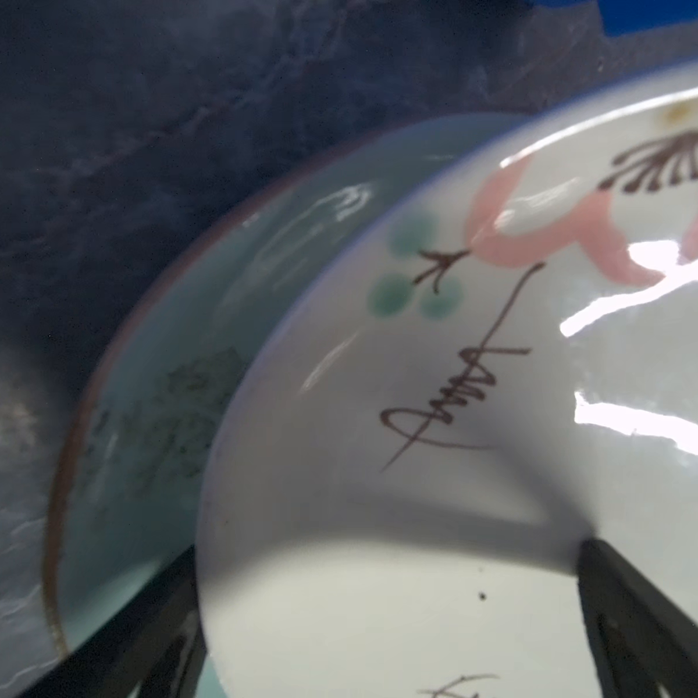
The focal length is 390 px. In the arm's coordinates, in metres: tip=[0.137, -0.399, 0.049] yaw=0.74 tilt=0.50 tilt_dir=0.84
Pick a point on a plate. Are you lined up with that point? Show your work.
Plate: at (622, 345)
Going straight down, the gripper lands at: (387, 570)
Error right in the picture ≈ 0.039 m
Error up in the picture ≈ 0.055 m
Picture right, in the arm's axes = (cos(yaw), sin(yaw)) = (cos(0.74), sin(0.74)) = (0.738, 0.674)
Picture up, in the arm's axes = (-sin(yaw), cos(yaw)) = (-0.674, 0.738)
Move = error right * picture right + error up * picture up = 0.039 * (0.738, 0.674) + 0.055 * (-0.674, 0.738) = (-0.008, 0.067) m
Goal = tip + move = (0.137, -0.399) + (-0.008, 0.067) = (0.129, -0.332) m
Length of the move = sqrt((-0.008)^2 + 0.067^2) = 0.067 m
Lined up (within 0.02 m)? 0.067 >= 0.02, so no
